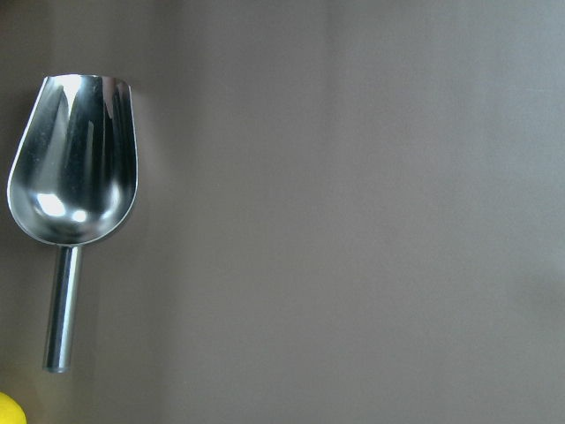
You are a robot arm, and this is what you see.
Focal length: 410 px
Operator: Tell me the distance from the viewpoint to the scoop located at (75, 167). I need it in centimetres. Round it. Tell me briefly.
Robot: Roughly 34 centimeters.
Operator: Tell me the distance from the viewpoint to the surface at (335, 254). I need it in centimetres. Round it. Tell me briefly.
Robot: It's 37 centimeters away.
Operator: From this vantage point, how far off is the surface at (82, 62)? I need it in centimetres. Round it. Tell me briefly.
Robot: That's 35 centimeters.
